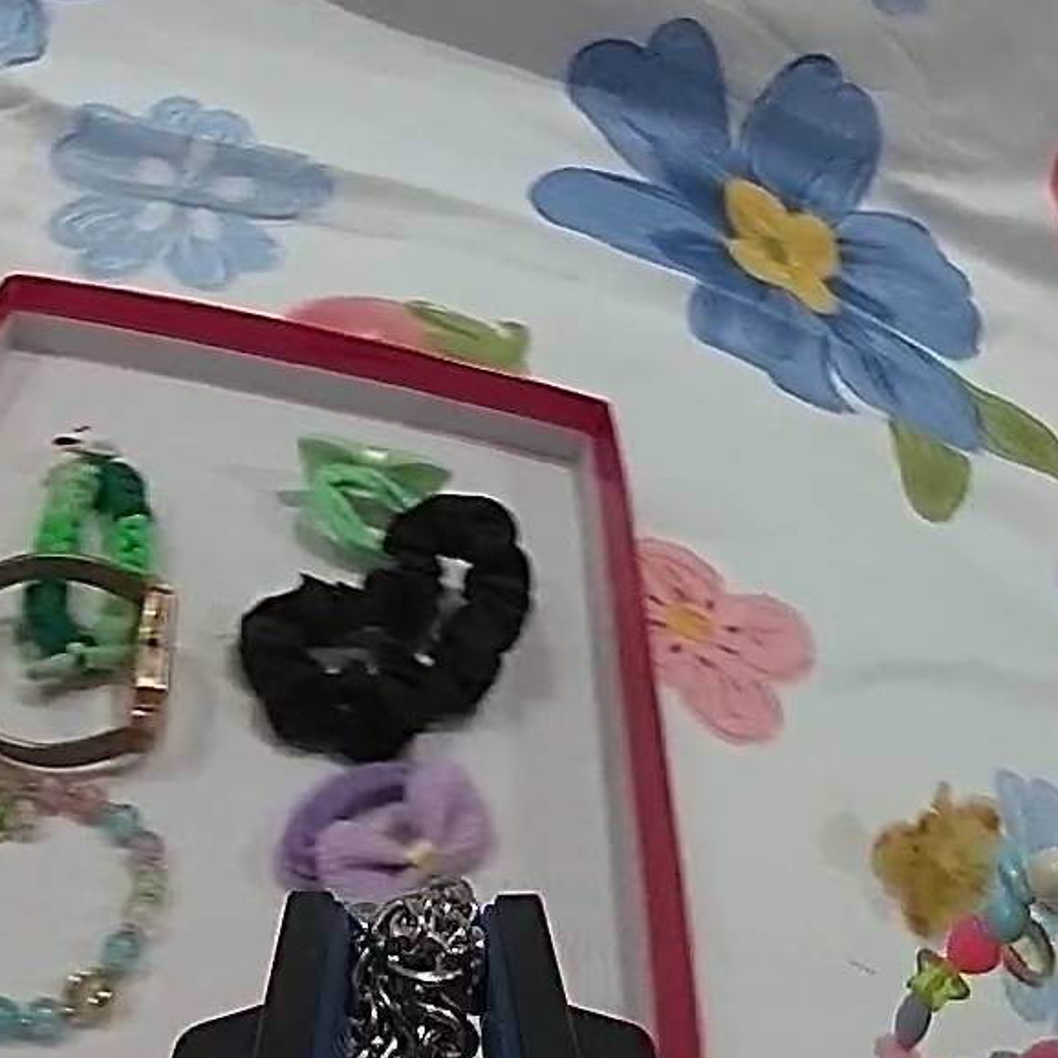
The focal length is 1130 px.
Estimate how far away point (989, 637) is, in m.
0.408
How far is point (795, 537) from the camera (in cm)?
40.3
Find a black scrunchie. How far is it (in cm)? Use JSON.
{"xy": [388, 630], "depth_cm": 29.8}
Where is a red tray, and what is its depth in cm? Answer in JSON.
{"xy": [636, 725], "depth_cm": 29.3}
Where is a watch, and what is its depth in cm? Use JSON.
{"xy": [59, 685], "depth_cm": 27.5}
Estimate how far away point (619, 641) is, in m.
0.316
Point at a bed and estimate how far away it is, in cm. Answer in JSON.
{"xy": [279, 44], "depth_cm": 45.9}
